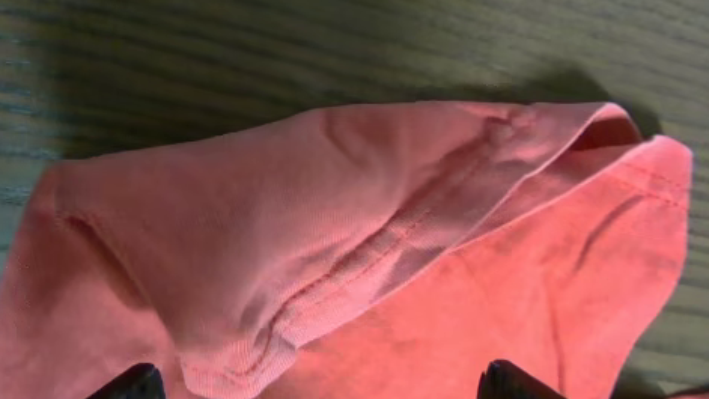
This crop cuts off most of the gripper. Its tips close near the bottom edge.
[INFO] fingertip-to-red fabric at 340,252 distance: 0.044 metres.
